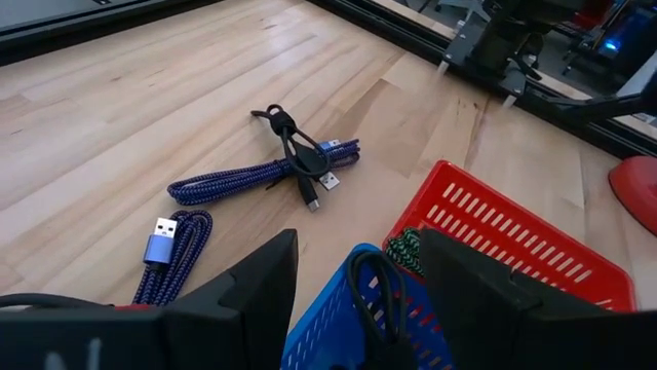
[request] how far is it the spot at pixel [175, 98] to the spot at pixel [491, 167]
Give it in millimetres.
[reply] Straight line: 337 mm.
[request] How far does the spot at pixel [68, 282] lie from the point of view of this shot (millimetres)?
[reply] About 188 mm.
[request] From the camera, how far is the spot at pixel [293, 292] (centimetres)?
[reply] It's roughly 9.9 cm from the lens.
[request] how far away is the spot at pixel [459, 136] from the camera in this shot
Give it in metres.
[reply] It's about 0.394 m away.
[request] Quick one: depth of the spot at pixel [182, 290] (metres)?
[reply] Its depth is about 0.201 m.
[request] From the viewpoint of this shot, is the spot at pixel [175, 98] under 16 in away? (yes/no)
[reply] Yes
